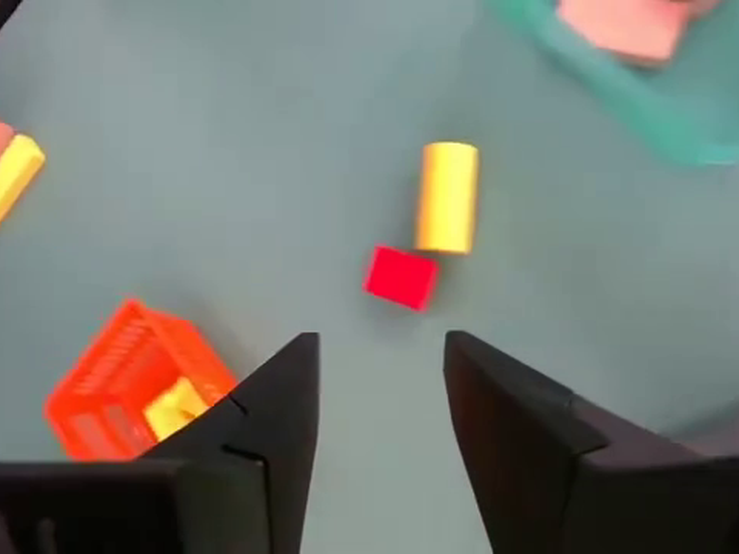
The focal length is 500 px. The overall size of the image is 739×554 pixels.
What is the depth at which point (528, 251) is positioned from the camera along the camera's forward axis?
11.47 inches

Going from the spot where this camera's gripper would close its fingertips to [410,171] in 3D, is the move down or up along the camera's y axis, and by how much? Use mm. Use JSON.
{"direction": "up", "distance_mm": 85}

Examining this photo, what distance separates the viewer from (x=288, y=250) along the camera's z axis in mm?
343

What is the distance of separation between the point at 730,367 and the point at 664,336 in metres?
0.032

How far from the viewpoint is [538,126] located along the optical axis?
0.294 meters

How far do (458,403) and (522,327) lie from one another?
0.670ft

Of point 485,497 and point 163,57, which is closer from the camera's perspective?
point 485,497

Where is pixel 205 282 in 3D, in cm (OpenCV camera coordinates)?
(-12.1, 0.4, 36.4)

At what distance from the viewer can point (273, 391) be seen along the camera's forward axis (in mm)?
76

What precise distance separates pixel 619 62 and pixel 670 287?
12.5cm

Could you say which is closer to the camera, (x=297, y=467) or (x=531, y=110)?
(x=297, y=467)

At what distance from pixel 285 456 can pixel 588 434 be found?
40mm

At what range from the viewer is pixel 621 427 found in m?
0.068

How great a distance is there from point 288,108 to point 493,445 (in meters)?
0.314

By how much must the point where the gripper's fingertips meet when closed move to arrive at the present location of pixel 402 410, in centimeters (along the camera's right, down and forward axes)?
(1.4, 6.3, 20.0)

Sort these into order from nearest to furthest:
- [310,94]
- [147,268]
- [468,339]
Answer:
1. [468,339]
2. [310,94]
3. [147,268]

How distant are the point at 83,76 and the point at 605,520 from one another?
0.496 m

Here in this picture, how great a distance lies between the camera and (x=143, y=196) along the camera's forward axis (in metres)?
0.389

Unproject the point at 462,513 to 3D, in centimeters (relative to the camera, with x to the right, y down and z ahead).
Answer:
(5.4, 13.8, 29.4)

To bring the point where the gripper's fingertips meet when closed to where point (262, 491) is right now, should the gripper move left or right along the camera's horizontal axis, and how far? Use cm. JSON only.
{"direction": "left", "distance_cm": 1.8}

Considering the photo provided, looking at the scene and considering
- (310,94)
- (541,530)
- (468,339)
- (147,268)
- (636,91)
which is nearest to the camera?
(541,530)

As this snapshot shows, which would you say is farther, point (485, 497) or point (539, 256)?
point (539, 256)

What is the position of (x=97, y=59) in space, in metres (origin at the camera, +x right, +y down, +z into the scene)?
(-0.232, -0.186, 0.414)

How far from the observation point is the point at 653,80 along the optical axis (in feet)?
0.905

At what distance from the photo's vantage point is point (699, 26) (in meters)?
0.270

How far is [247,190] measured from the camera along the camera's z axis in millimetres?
357

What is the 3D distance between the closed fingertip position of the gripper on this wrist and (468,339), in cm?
1.7
